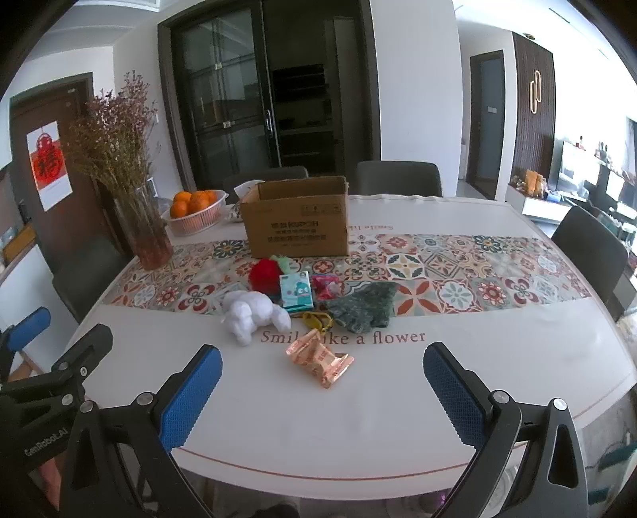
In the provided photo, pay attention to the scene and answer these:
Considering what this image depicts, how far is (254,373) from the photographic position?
0.35m

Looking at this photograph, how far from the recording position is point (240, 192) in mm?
762

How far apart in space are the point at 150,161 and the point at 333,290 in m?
2.09

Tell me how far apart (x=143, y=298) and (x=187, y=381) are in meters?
0.60

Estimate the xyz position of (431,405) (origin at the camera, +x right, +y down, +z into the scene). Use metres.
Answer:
(0.150, 0.179, 0.279)

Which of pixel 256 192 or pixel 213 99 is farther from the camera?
pixel 213 99

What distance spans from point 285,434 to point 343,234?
40.3 cm

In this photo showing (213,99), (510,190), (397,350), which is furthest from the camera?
(510,190)

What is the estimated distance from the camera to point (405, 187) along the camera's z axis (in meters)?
0.89

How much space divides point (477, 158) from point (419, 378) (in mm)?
4032

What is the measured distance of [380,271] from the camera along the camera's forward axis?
0.51m

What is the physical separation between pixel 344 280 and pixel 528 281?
0.45 metres

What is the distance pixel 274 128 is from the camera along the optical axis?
1.51 meters

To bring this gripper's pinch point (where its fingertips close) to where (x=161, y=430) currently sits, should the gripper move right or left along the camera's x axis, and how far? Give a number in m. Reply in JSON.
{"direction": "left", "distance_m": 0.052}

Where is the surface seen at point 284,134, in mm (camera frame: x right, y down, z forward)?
(-537, -1992, 3064)

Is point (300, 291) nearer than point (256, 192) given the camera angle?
Yes

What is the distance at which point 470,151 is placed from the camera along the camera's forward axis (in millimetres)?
2946

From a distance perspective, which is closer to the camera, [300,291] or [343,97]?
[300,291]

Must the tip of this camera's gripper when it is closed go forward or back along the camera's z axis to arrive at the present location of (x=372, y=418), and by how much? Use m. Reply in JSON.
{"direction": "forward", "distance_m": 0.148}

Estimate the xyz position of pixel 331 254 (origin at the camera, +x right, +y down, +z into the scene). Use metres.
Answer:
(0.021, -0.045, 0.564)

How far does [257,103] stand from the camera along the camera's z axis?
55.03 inches

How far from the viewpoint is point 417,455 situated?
8.94 inches

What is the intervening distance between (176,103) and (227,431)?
212.6 cm

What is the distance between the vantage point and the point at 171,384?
2.85 inches

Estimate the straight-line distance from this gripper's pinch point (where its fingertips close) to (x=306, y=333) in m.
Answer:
0.28

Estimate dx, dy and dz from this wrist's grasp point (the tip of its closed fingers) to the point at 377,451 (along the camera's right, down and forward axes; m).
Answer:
(0.067, 0.182, 0.112)

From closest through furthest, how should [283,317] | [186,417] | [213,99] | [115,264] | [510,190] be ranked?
[186,417]
[283,317]
[115,264]
[213,99]
[510,190]
